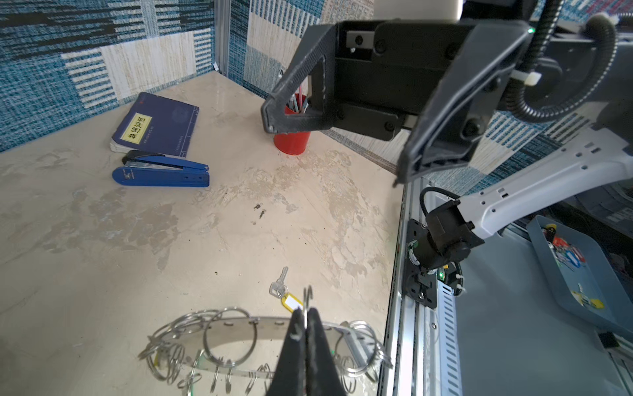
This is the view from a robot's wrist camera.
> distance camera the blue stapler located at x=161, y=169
Roughly 40.5 cm from the viewpoint.
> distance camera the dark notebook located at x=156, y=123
Roughly 50.0 cm from the viewpoint.
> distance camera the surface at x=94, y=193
Roughly 37.8 cm from the viewpoint.
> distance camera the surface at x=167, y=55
Roughly 60.0 cm from the viewpoint.
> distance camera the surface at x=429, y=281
Roughly 46.4 cm from the viewpoint.
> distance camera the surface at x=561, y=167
Roughly 31.2 cm from the viewpoint.
